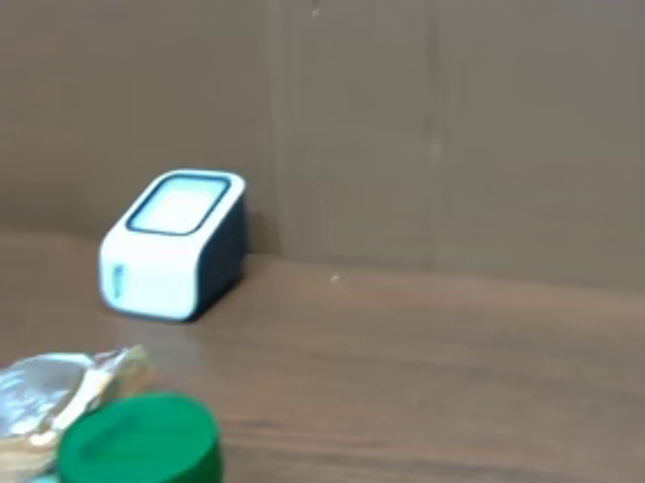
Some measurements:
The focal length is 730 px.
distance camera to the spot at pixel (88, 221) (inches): 31.5
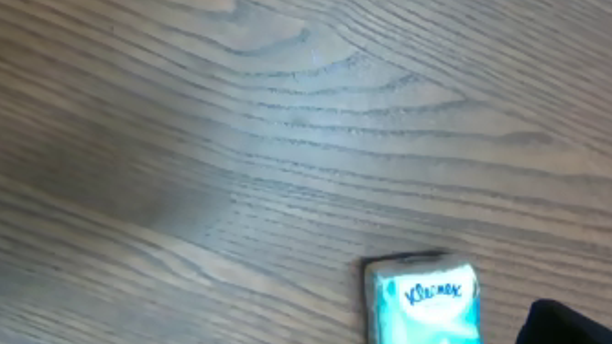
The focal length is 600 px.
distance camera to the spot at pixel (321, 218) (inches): 12.3
